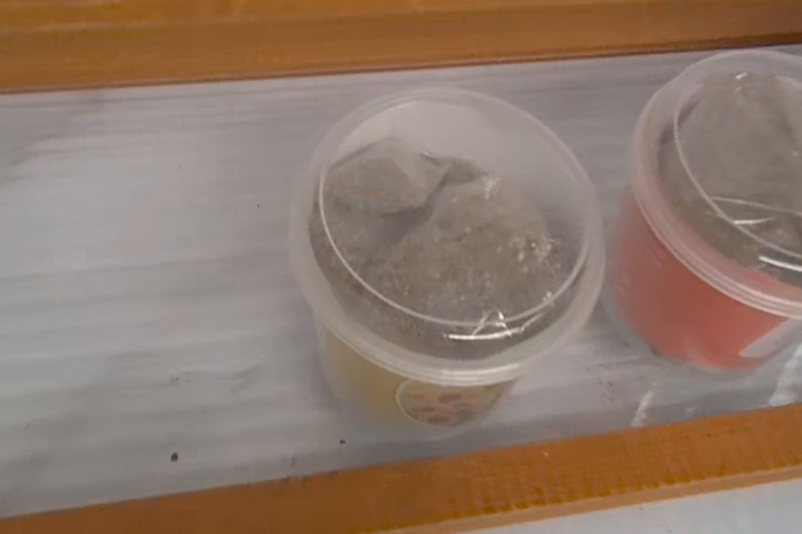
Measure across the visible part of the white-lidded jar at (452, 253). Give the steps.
Physical span ~ 7.5 cm
Endpoints: (304, 297), (598, 211)
Apparent span = sqrt((598 - 304)**2 + (297 - 211)**2) = 306 px
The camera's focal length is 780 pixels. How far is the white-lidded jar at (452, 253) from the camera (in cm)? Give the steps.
Depth = focal length * physical span / apparent span = 780 * 7.5 / 306 = 19.1 cm
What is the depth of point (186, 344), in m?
0.248
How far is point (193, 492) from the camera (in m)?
0.219
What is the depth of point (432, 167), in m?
0.201
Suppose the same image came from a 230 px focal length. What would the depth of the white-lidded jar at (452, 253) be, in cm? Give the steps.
Depth = focal length * physical span / apparent span = 230 * 7.5 / 306 = 5.6 cm
